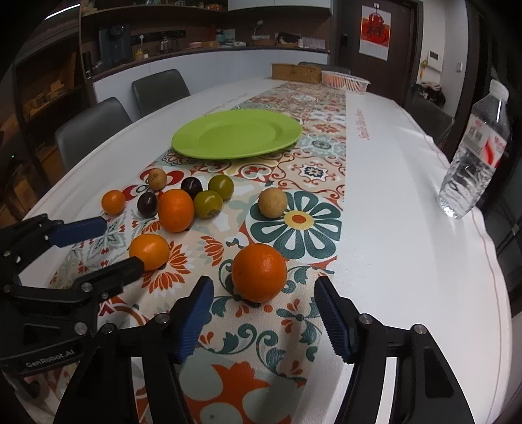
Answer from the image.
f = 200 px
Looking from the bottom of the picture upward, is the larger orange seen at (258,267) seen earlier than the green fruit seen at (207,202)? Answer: yes
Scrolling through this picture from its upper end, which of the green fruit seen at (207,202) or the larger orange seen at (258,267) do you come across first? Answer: the green fruit
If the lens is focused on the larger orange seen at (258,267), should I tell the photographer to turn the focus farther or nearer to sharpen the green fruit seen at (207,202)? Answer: farther
